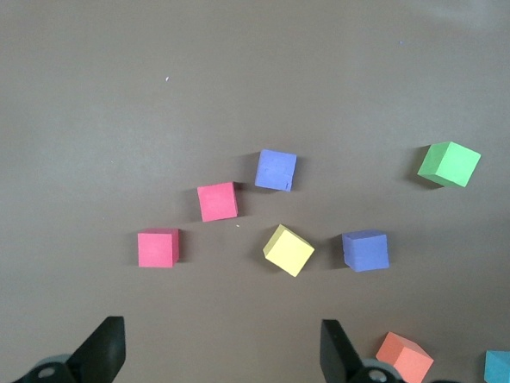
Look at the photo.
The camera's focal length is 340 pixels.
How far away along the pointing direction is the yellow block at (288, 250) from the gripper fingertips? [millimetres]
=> Looks like 407 millimetres.
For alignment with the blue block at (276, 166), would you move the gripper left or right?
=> The answer is right.
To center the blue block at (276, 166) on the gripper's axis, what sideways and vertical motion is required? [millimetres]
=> The sideways and vertical offset from the gripper's axis to the blue block at (276, 166) is 65 millimetres to the right and 102 millimetres up.
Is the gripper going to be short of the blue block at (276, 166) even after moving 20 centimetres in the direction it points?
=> yes
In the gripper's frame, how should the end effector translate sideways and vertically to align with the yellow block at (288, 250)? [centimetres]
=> In the gripper's frame, pointing the fingers straight at the yellow block at (288, 250) calls for a shift of 8.5 centimetres to the right and 4.2 centimetres down.
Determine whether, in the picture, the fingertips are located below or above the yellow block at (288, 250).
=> The fingertips appear below the yellow block at (288, 250) in the picture.
